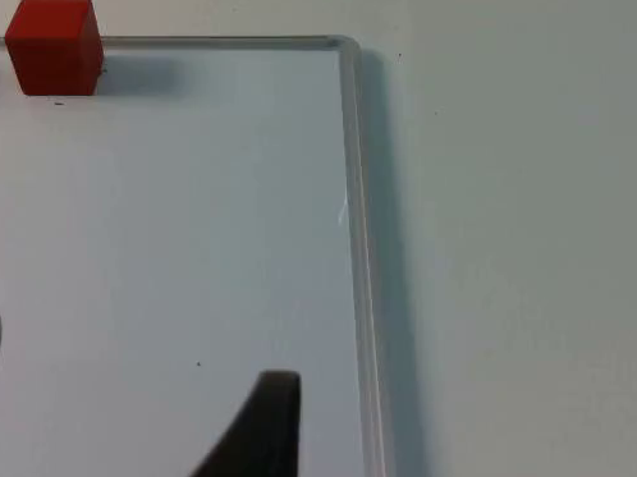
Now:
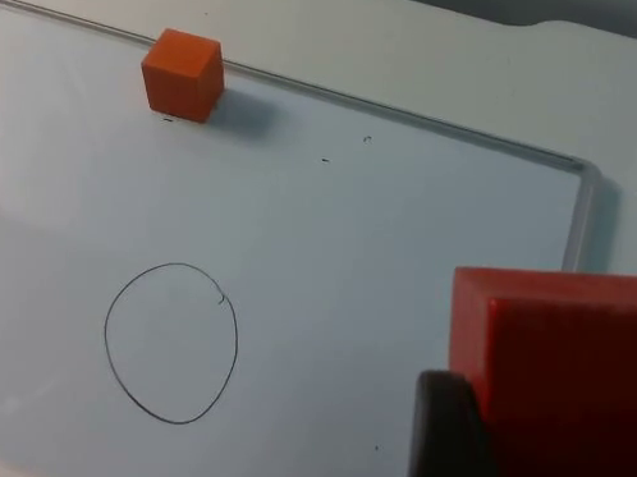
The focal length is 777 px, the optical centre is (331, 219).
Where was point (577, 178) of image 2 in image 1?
[335, 54]
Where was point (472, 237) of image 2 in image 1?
[246, 134]
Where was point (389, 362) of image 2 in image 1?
[190, 278]
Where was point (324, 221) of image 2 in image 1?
[76, 165]
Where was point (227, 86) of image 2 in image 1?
out of view
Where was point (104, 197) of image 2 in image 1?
out of view
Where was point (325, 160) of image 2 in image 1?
[61, 106]
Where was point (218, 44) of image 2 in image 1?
out of view
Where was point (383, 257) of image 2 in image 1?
[154, 180]
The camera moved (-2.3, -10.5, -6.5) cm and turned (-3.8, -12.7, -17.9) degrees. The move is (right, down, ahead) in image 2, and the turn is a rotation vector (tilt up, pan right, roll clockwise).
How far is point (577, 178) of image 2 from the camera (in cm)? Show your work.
In image 1: (335, 54)
Lens distortion: small
Without the rotation = (335, 54) rotated by (3.8, 12.7, 17.9) degrees = (571, 31)
Parallax in y = 31 - 178 = -147 px
Pixels from centre = 31 - 219 = -188 px
Depth = (focal length * move down - pixels from centre * move ahead) / parallax = (777 * (-10.5) - (-188) * (-6.5)) / (-147) = (-8158.5 - 1222) / (-147) = -9380.5 / (-147) = 63.8 cm
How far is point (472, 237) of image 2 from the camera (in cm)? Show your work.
In image 1: (246, 134)
Lens distortion: small
Without the rotation = (246, 134) rotated by (3.8, 12.7, 17.9) degrees = (455, 86)
Parallax in y = 86 - 237 = -151 px
Pixels from centre = 86 - 219 = -133 px
Depth = (focal length * move down - pixels from centre * move ahead) / parallax = (777 * (-10.5) - (-133) * (-6.5)) / (-151) = (-8158.5 - 864.5) / (-151) = -9023 / (-151) = 59.8 cm
